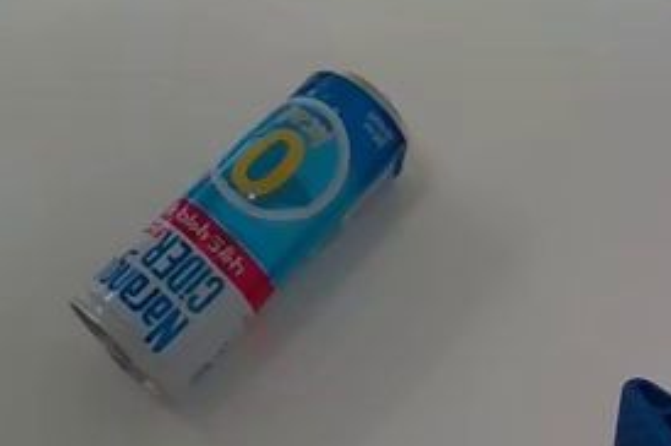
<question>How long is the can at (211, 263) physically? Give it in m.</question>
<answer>0.134m</answer>
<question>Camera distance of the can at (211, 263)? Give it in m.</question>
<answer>0.329m</answer>
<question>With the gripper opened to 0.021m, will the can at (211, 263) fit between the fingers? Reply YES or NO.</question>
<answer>NO</answer>
